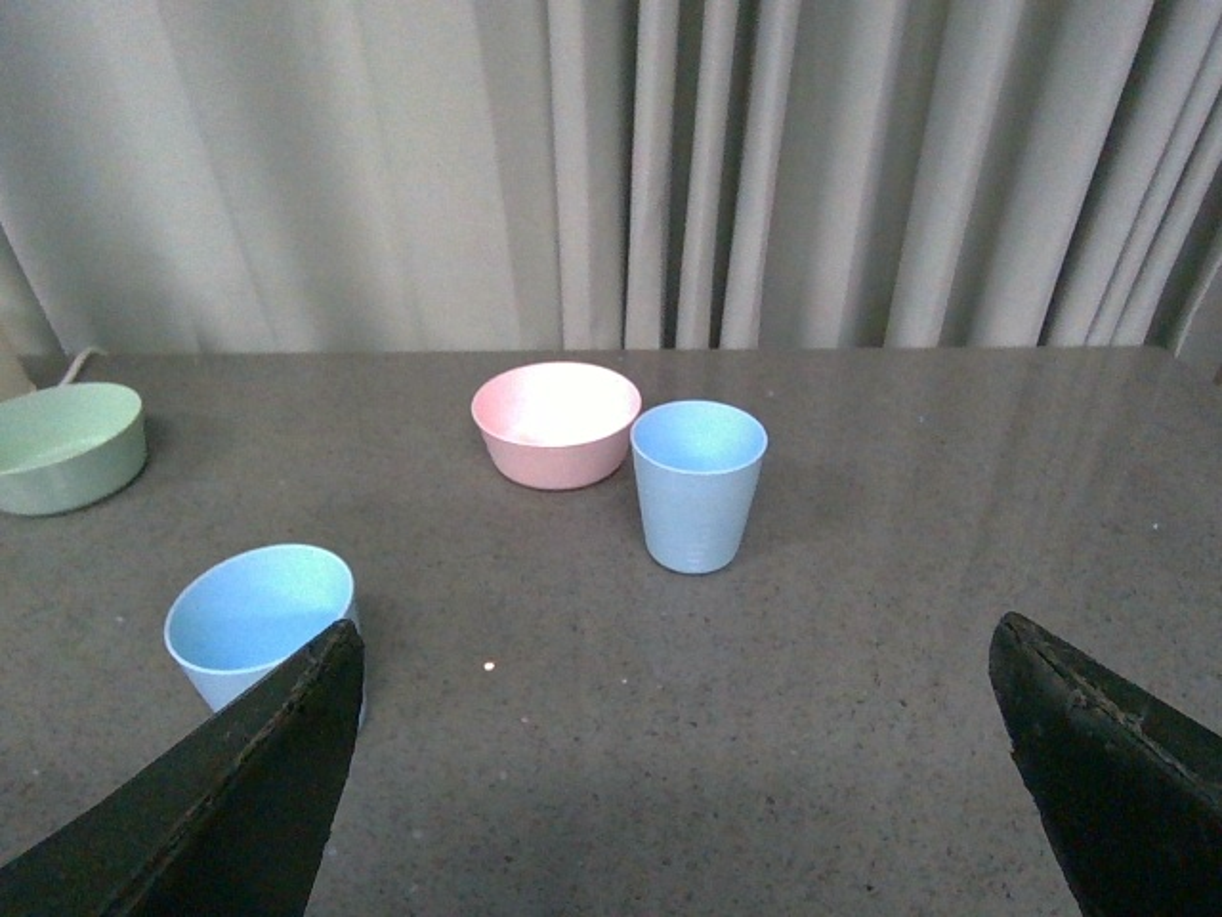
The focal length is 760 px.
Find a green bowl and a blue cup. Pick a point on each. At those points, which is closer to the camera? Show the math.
Green bowl: at (65, 419), depth ≈ 57.0 cm
Blue cup: at (697, 449), depth ≈ 47.1 cm
Depths: 47.1 < 57.0
Answer: blue cup
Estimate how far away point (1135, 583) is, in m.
0.443
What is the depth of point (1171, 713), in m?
0.078
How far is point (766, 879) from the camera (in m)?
0.302
